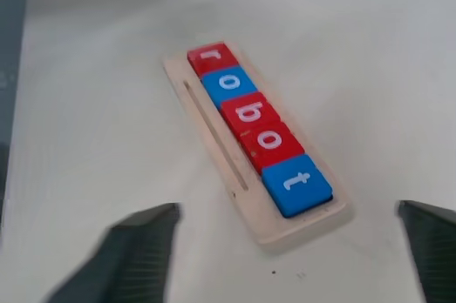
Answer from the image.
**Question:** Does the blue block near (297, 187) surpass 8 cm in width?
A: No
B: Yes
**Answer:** A

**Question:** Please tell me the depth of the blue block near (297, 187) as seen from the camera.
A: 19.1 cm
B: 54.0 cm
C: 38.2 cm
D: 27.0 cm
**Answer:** A

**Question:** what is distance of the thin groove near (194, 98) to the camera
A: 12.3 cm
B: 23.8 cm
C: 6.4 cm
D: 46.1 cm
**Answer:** B

